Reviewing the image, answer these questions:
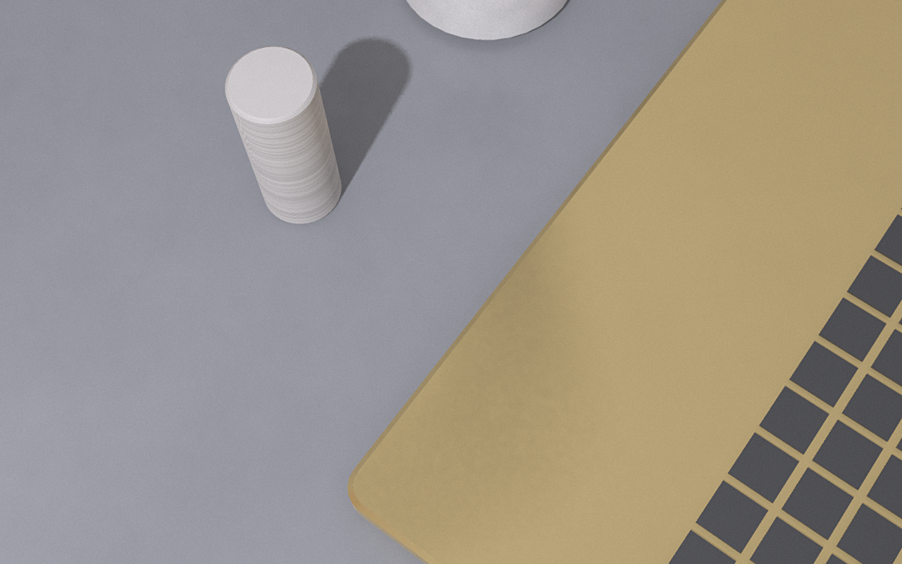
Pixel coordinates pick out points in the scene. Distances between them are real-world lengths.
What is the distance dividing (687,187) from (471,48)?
10.1cm

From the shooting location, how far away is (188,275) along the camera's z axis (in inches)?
15.71

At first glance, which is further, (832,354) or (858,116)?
(858,116)

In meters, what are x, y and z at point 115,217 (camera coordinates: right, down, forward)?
(-0.121, -0.023, 0.409)

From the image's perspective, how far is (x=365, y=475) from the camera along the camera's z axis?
357 mm

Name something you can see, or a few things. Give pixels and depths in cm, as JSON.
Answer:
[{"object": "cylinder", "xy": [285, 132], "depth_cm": 34.9}]

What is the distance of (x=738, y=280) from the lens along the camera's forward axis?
14.97 inches

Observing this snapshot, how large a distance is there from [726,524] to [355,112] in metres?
0.198

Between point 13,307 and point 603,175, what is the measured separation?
0.692 feet

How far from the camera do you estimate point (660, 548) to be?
34.5 centimetres

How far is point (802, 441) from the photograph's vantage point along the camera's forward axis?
35.7cm

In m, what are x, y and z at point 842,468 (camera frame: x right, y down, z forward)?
(0.122, 0.058, 0.353)

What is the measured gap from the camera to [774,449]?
356mm

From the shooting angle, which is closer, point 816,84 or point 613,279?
point 613,279

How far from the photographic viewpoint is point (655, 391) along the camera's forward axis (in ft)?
1.199

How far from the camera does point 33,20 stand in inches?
17.49

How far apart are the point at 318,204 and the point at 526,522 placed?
0.430 feet
